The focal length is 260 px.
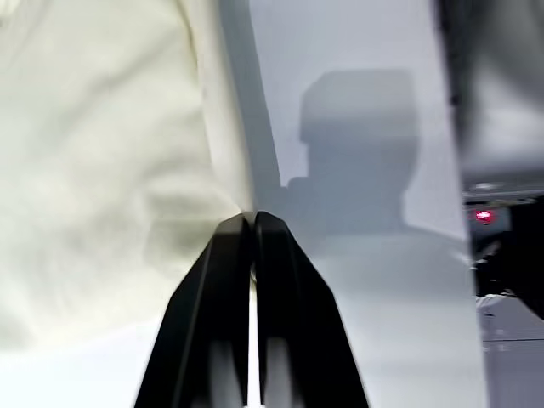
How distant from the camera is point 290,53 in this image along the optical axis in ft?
0.374

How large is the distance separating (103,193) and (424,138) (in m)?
0.142

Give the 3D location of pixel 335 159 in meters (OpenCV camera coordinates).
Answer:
(0.027, -0.024, 0.109)

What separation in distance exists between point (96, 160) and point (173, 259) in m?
0.061

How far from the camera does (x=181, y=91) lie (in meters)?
0.115

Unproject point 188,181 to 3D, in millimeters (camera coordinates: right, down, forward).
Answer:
(-35, -14, 108)

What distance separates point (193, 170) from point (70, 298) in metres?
0.102

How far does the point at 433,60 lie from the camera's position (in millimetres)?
107

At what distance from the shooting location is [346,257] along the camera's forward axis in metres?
0.108

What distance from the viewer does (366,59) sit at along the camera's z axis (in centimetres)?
11.1

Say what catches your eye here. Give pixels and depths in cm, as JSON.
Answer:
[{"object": "T-shirt", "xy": [103, 153], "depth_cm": 12.1}]

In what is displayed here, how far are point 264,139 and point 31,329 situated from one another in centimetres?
17.0

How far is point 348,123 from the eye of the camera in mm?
109

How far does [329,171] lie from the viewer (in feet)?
0.359

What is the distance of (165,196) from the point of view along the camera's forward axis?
4.30 inches
